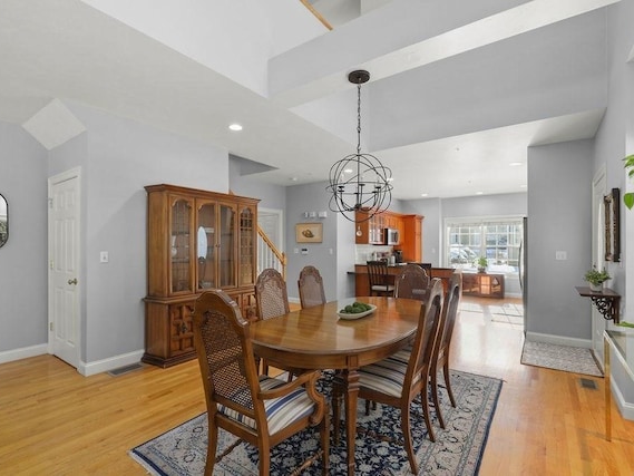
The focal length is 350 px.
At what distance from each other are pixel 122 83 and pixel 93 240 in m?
1.52

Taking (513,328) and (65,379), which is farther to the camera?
(513,328)

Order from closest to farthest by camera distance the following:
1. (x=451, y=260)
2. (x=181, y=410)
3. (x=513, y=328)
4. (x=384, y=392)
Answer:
1. (x=384, y=392)
2. (x=181, y=410)
3. (x=513, y=328)
4. (x=451, y=260)

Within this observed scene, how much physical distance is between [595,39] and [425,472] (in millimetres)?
4056

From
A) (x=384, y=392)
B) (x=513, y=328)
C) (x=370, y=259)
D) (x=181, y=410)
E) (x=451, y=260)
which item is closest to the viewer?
(x=384, y=392)

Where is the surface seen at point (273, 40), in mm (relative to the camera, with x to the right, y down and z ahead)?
(-397, -1788, 3189)

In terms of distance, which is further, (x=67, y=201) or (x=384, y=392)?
(x=67, y=201)

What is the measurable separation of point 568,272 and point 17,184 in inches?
253

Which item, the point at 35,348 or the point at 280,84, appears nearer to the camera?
the point at 280,84

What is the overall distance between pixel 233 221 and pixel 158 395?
7.06 feet

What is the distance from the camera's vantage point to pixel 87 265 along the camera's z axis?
3.31 meters

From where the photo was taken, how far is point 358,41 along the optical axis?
2.64 m

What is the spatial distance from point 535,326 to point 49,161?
6198 millimetres

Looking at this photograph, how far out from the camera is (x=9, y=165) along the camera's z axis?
3657 millimetres

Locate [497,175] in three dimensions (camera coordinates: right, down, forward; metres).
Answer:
(3.21, -1.11, 6.42)

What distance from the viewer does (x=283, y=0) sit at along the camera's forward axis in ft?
10.4

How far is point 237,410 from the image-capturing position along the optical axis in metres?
1.63

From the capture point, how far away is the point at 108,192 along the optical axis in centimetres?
346

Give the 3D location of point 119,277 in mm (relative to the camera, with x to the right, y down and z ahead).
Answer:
(-2030, 401, 3558)

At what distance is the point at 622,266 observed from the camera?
285cm

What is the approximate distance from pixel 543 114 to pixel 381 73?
197 cm

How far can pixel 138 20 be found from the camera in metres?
2.12

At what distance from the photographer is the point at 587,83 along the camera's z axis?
3476 mm
